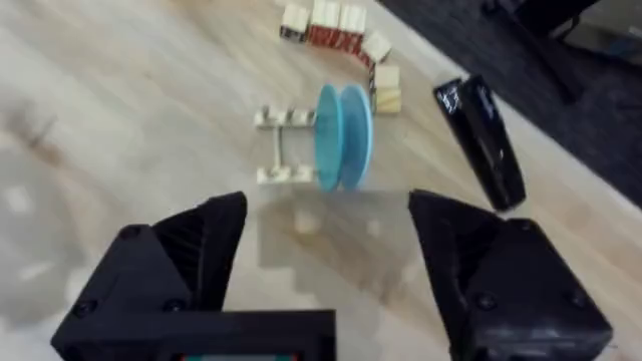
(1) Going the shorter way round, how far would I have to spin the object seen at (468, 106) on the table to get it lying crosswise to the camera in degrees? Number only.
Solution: 62
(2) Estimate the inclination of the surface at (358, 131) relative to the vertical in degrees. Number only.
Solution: 15
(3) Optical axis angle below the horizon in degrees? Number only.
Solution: 82
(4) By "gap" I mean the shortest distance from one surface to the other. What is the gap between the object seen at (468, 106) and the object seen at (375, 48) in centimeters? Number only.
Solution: 8
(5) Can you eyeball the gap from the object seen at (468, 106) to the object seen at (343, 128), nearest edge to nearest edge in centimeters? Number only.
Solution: 13
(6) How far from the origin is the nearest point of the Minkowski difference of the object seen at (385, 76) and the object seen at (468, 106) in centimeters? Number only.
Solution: 5
